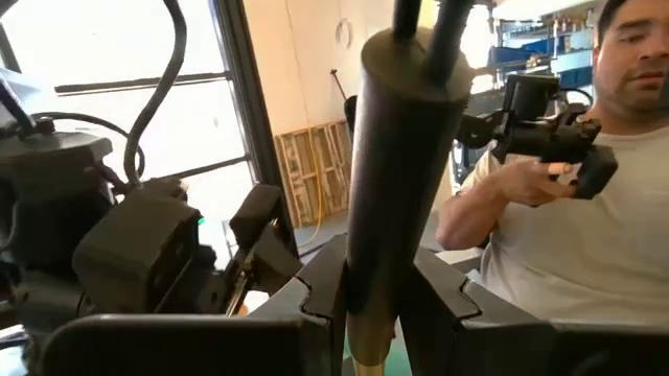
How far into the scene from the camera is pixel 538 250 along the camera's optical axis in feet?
2.100

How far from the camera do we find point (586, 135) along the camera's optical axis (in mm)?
435

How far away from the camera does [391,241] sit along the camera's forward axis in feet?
0.228

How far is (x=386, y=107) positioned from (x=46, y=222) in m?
0.219

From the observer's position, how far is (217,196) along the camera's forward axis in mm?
3526

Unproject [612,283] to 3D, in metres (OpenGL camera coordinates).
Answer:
(0.480, -0.161, -0.585)

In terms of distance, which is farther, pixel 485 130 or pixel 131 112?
pixel 131 112

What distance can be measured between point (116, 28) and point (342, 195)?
8.660 ft

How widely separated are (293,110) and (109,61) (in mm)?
1596

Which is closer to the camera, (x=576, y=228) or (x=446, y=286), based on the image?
(x=446, y=286)

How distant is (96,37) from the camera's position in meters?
2.667

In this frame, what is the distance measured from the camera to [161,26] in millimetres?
2936

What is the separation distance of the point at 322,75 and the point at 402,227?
3.589 meters

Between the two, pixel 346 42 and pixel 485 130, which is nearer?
pixel 485 130

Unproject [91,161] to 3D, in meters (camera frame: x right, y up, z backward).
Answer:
(-0.139, 0.017, -0.189)

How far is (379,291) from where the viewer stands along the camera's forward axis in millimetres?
83

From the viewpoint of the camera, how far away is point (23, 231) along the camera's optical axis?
0.187 m

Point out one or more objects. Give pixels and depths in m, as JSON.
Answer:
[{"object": "thick black handle", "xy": [392, 157], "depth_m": 0.055}]
